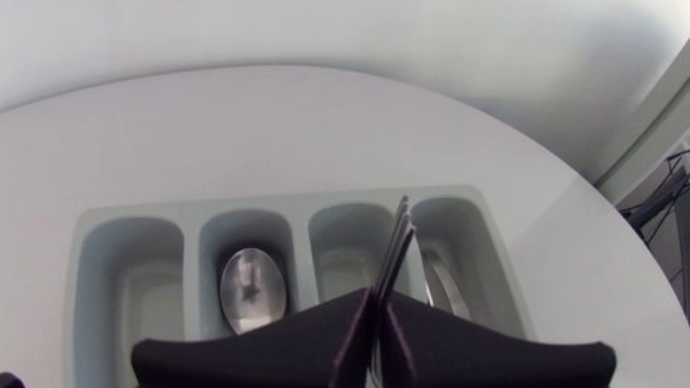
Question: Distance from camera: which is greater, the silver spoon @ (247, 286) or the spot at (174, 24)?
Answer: The spot at (174, 24) is farther.

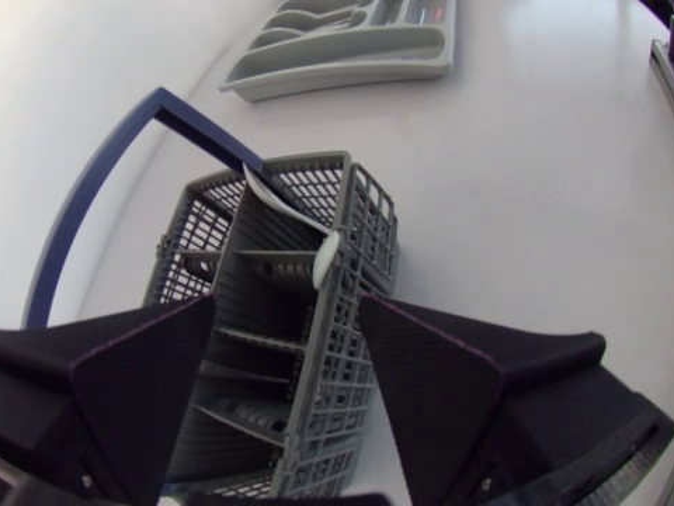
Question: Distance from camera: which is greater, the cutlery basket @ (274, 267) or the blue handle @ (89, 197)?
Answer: The cutlery basket is farther.

